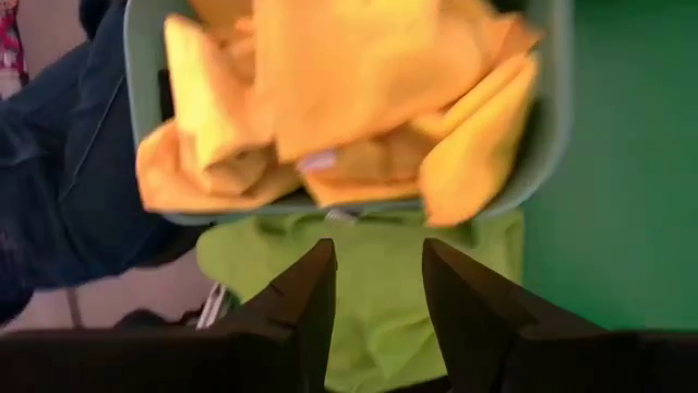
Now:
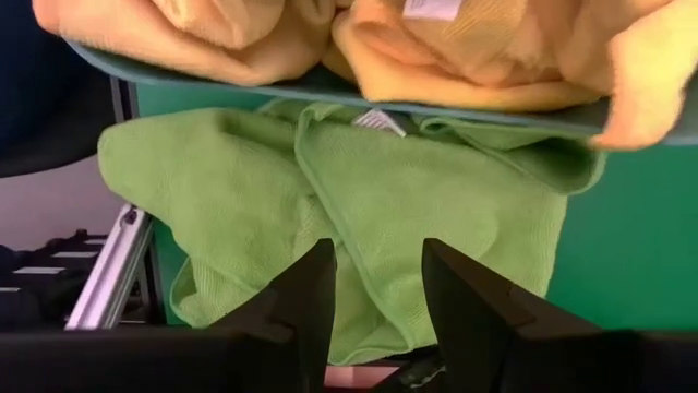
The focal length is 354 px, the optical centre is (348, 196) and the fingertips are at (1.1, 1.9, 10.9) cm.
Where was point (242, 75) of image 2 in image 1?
[249, 205]
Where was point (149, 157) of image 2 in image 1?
[223, 252]
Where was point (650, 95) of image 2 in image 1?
[441, 193]
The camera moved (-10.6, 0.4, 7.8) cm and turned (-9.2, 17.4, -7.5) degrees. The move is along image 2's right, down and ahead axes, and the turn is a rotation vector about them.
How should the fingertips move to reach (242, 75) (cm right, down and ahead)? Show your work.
In image 1: (249, 205)
Lens distortion: small
With the camera's turn undone = (249, 205) rotated by (9.2, -17.4, 7.5) degrees = (119, 122)
Shift in x = 119 - 242 = -123 px
Pixels from centre = 119 - 348 = -229 px
Depth = (focal length · move right - pixels from centre · move ahead) / shift = (354 · (-10.6) - (-229) · 7.8) / (-123) = (-3752.4 - (-1786.2)) / (-123) = -1966.2 / (-123) = 16.0 cm
Right of the camera = (x - centre x) · depth / focal length = (242 - 348) · 16.0 / 354 = -4.8 cm
Down from the camera = (y - centre y) · depth / focal length = (75 - 196) · 16.0 / 354 = -5.5 cm
Offset = (right, down, depth) - fingertips = (-4.8, -5.5, 16.0) - (1.1, 1.9, 10.9) = (-5.9, -7.4, 5.1) cm
Would the fingertips close on that exact spot? no
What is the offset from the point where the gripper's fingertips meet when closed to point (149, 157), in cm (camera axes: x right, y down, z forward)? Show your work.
In image 1: (223, 252)
Lens distortion: small
With the camera's turn undone = (223, 252) rotated by (9.2, -17.4, 7.5) degrees = (81, 172)
Shift in x = 81 - 149 = -68 px
Pixels from centre = 81 - 348 = -267 px
Depth = (focal length · move right - pixels from centre · move ahead) / shift = (354 · (-10.6) - (-267) · 7.8) / (-68) = (-3752.4 - (-2082.6)) / (-68) = -1669.8 / (-68) = 24.6 cm
Right of the camera = (x - centre x) · depth / focal length = (149 - 348) · 24.6 / 354 = -13.8 cm
Down from the camera = (y - centre y) · depth / focal length = (157 - 196) · 24.6 / 354 = -2.7 cm
Offset = (right, down, depth) - fingertips = (-13.8, -2.7, 24.6) - (1.1, 1.9, 10.9) = (-14.9, -4.6, 13.7) cm
Would the fingertips close on that exact spot? no
